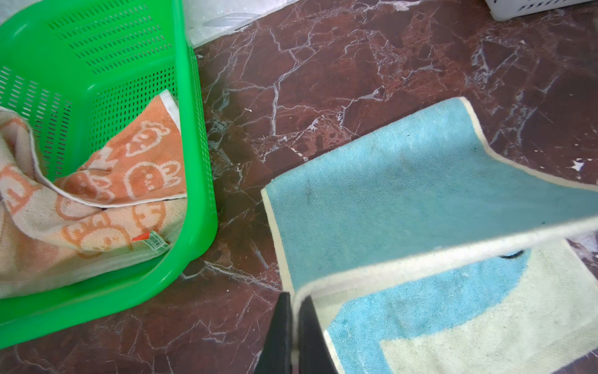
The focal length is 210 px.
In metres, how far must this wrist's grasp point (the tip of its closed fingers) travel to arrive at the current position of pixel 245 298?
0.156

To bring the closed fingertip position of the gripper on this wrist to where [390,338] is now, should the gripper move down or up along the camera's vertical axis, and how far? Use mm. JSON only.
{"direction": "down", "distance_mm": 82}

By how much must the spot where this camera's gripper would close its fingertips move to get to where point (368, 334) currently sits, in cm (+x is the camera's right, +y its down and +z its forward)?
(6.7, 8.0, 10.4)

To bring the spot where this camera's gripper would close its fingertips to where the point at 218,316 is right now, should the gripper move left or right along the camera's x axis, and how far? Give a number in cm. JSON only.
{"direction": "left", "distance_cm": 8.4}

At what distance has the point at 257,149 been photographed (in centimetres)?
28.0

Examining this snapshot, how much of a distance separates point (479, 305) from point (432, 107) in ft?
0.661

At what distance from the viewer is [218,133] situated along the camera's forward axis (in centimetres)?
29.6

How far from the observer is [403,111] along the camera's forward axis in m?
0.269

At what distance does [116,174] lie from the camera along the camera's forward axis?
25.2 cm

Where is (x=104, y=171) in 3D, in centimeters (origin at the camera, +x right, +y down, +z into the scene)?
(-24.2, -1.7, 26.2)

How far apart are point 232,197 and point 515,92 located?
36.9 centimetres

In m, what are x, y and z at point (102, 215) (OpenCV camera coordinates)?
(-0.218, 0.030, 0.233)

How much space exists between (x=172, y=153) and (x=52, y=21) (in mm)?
235

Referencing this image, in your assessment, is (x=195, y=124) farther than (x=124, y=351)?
No

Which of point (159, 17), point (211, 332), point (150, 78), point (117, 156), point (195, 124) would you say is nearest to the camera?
point (195, 124)

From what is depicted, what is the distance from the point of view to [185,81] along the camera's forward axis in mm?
196

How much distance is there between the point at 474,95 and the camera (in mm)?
262

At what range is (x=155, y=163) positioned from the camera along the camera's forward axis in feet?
0.877

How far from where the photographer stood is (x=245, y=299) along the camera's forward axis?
22.6 cm

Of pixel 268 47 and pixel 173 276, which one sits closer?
pixel 173 276

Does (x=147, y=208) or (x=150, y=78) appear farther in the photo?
(x=150, y=78)

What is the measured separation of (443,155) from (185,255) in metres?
0.273

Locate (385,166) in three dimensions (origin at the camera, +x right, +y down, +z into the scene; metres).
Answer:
(0.101, -0.020, 0.243)

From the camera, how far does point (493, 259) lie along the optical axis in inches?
8.01

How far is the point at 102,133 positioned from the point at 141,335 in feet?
0.892

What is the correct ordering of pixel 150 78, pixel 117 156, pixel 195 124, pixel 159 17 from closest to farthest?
pixel 195 124, pixel 117 156, pixel 159 17, pixel 150 78
